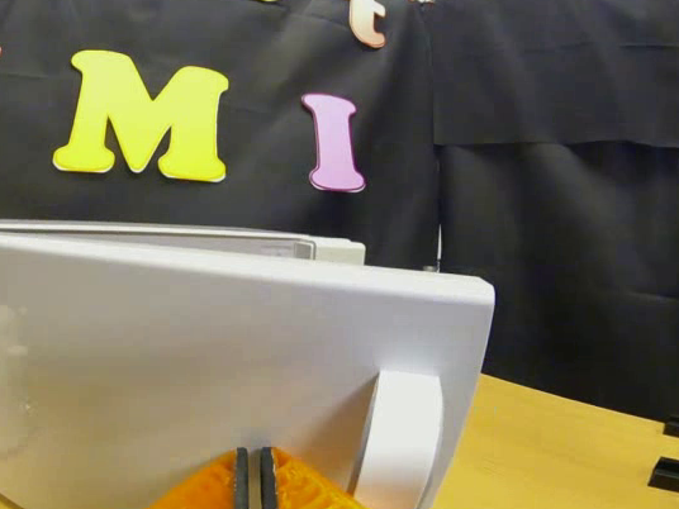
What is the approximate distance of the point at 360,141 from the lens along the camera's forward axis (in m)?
1.076

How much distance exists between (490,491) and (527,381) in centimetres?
89.8

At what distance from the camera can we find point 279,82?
89.5cm

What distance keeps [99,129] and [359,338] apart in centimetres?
70.6

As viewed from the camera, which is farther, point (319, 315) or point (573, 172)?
point (573, 172)

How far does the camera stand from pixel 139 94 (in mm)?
658

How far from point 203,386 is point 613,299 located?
1.167 meters

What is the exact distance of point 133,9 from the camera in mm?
622

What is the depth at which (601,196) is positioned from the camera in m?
0.972

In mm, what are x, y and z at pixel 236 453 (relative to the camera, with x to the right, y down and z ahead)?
(-36, 84, 130)

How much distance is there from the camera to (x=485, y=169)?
1207mm

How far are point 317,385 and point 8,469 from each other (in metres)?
0.215

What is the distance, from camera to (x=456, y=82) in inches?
49.04

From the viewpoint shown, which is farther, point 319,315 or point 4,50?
point 4,50

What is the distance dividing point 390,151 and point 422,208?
0.780 feet

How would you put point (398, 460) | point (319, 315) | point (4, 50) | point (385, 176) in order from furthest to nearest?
point (385, 176) → point (4, 50) → point (319, 315) → point (398, 460)

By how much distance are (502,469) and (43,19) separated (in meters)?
1.085

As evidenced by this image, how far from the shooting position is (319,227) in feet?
3.254

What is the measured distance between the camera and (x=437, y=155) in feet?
4.339

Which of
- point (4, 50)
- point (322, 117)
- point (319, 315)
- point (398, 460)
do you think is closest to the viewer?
point (398, 460)

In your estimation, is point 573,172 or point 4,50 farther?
point 573,172

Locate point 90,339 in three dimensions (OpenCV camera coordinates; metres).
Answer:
(-0.097, 0.038, 0.134)

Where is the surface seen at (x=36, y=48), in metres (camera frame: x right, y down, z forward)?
(-0.522, -0.453, 0.494)
